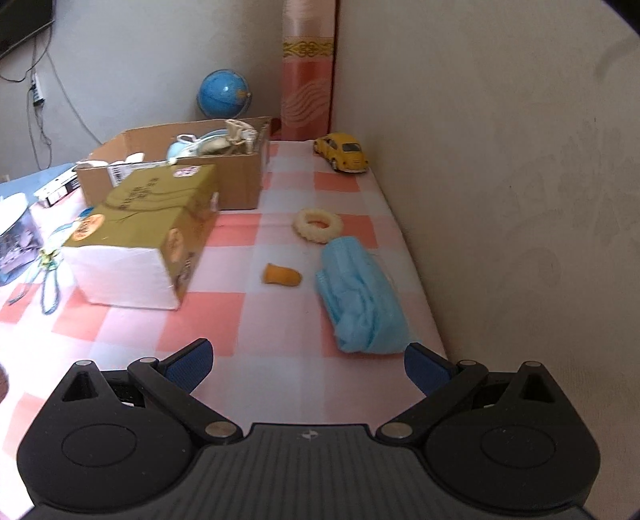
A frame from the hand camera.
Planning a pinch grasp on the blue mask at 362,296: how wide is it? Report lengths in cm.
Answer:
Around 4.6 cm.
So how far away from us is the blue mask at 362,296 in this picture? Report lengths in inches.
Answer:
Around 6.8 in.
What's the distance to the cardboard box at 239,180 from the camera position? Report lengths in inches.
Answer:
Around 10.9 in.
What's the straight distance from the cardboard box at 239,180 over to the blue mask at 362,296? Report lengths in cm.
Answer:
Around 17.8 cm.
